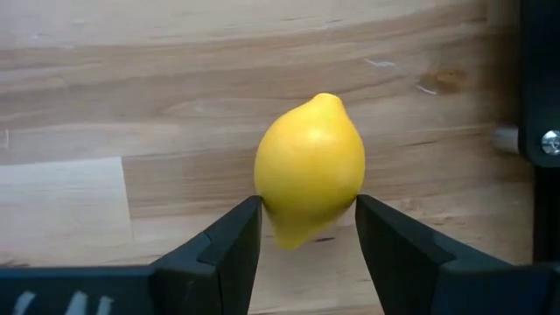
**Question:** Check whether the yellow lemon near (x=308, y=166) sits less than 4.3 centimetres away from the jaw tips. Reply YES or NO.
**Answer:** YES.

